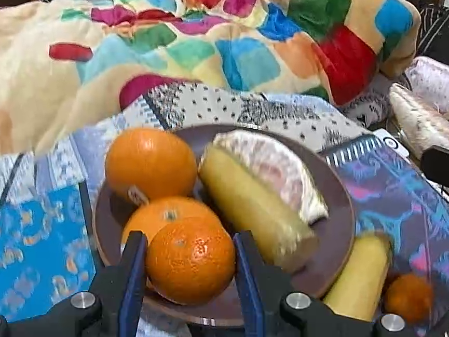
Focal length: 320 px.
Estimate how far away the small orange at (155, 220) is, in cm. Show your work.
Actual size ≈ 5.3 cm
Endpoints: (123, 229), (209, 207)
Size in the image = √((209 − 123)² + (229 − 207)²) = 89 px
Depth = focal length × actual size / size in the image = 320 × 5.3 / 89 = 19.1 cm
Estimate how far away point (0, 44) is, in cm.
55.4
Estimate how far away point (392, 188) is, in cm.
26.4
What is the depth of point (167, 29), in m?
0.634
